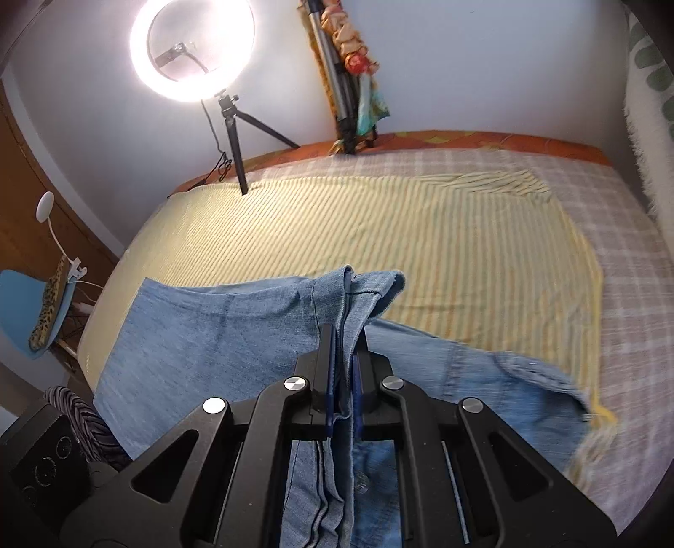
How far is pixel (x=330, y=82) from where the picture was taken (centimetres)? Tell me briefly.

The distance between the lens and pixel (x=330, y=82) is 36.1 centimetres.

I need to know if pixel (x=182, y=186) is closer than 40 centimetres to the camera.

nope

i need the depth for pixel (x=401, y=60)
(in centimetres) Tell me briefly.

The camera sees pixel (x=401, y=60) at a depth of 35.4 centimetres.

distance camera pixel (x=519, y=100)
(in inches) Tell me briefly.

The estimated depth of pixel (x=519, y=100) from the camera is 13.1 inches.

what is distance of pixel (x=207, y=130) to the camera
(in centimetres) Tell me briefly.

Along the camera's viewing axis, pixel (x=207, y=130) is 52.1 centimetres out.

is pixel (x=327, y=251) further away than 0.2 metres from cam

yep

